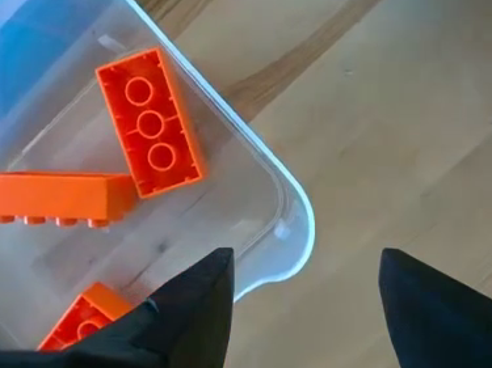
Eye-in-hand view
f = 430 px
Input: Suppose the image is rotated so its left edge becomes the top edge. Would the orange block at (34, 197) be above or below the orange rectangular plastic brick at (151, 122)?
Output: above
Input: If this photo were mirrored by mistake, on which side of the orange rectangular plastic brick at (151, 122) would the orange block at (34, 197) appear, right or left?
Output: right
